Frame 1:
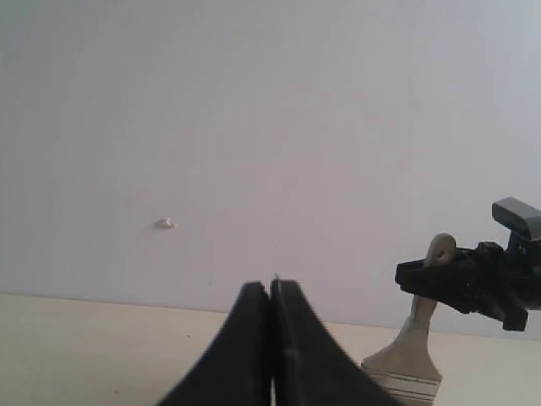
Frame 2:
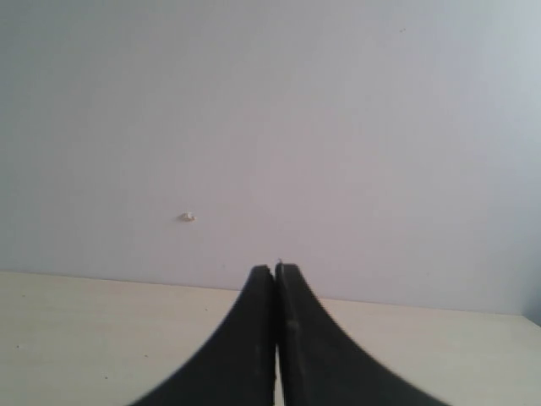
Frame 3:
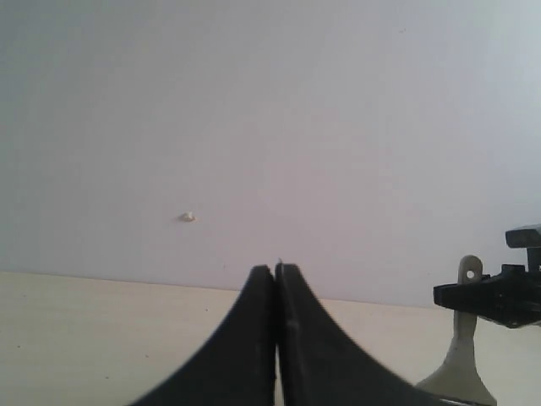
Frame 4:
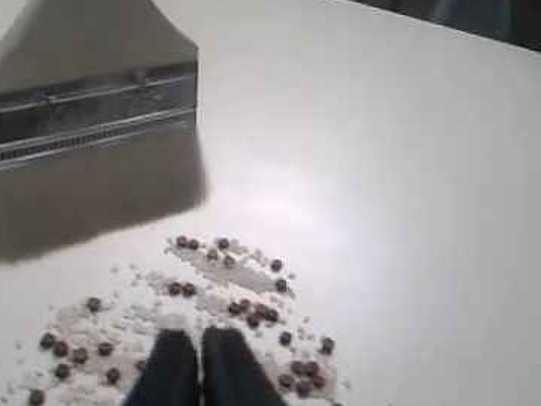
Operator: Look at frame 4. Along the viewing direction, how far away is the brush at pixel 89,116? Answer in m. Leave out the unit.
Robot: 0.466
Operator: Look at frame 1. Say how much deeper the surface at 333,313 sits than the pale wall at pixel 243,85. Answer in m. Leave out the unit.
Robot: 0.170
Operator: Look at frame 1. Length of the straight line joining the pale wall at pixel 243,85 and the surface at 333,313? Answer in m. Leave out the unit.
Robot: 0.397
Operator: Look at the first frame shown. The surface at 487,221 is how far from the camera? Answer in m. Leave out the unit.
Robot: 0.848
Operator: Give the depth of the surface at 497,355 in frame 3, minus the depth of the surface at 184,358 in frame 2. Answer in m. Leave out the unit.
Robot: 0.246
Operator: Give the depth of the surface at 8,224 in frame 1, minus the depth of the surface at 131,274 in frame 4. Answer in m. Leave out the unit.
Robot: 0.203
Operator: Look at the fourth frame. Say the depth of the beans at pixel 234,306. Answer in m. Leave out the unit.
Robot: 0.428
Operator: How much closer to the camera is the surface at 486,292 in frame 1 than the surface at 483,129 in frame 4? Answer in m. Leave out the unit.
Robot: 0.270
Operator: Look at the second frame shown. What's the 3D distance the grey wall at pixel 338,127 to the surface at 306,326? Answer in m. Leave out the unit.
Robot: 0.662
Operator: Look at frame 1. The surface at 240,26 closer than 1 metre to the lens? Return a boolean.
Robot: true
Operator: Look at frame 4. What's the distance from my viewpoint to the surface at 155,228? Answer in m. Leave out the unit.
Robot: 0.468
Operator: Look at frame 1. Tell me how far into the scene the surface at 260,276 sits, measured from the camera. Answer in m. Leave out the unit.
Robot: 0.763
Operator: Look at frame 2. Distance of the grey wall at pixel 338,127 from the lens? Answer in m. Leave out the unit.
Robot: 0.722
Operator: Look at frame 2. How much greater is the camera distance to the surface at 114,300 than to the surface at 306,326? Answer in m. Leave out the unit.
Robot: 0.543
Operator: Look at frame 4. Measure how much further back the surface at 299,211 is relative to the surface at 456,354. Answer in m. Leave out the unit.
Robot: 0.072
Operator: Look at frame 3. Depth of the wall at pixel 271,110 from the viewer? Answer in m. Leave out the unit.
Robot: 0.680
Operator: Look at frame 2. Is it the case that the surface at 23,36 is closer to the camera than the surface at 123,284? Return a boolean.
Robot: true
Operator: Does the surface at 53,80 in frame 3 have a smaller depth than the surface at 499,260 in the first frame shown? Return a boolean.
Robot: false
